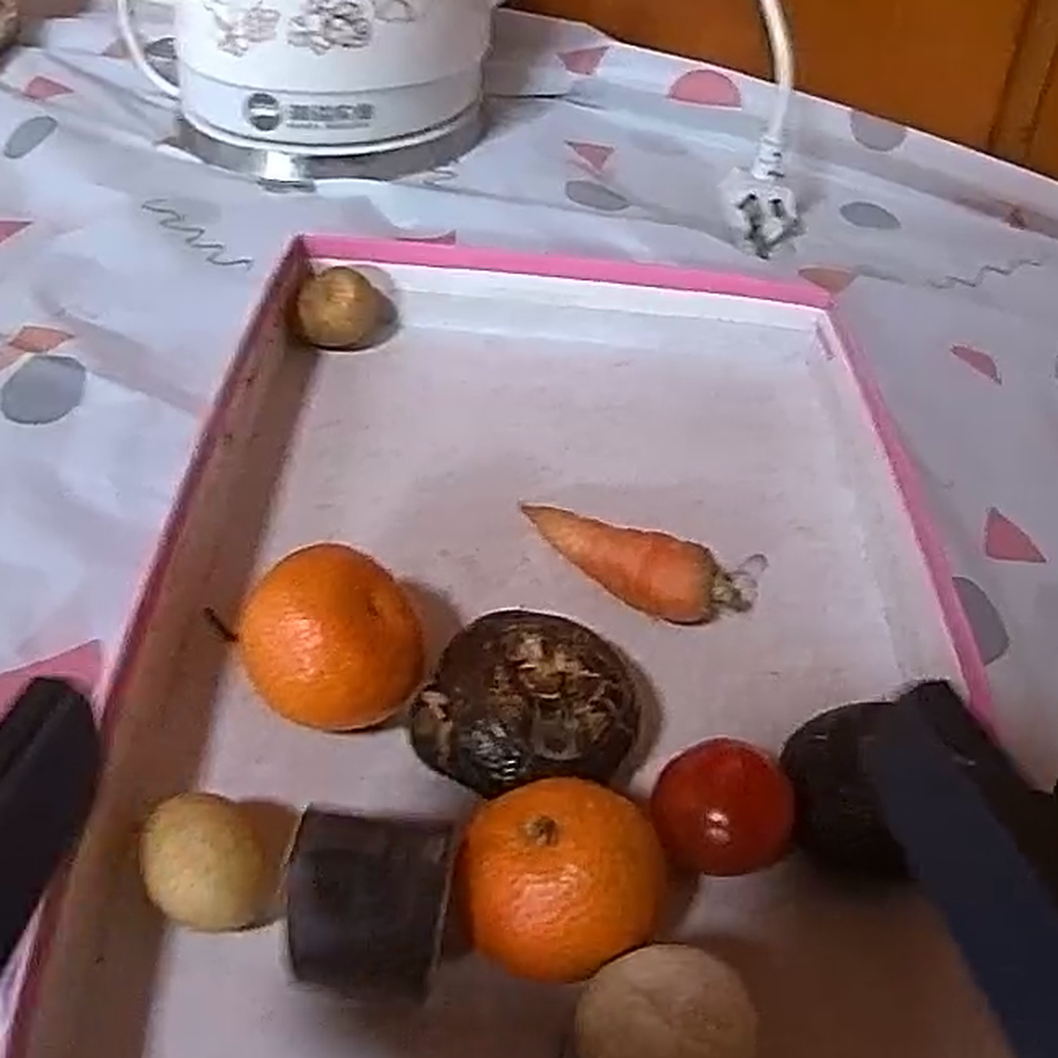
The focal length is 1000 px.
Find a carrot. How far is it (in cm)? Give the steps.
Pixel: (628, 561)
Edge pixels: (548, 545), (754, 602)
Span in the image = sqrt((754 - 548)^2 + (602 - 545)^2) = 214 px
True span ≈ 5.8 cm
Depth = focal length * true span / span in the image = 1000 * 5.8 / 214 = 27.1 cm
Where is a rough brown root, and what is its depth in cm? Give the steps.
Pixel: (538, 705)
Edge pixels: (440, 657), (631, 770)
Span in the image = sqrt((631 - 440)^2 + (770 - 657)^2) = 222 px
True span ≈ 4.8 cm
Depth = focal length * true span / span in the image = 1000 * 4.8 / 222 = 21.6 cm
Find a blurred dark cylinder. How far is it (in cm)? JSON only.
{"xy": [370, 900], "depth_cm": 15.3}
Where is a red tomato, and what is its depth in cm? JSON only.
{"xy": [721, 806], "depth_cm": 18.5}
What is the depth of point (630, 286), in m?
0.335
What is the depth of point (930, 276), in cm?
42.3
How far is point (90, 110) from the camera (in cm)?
47.6
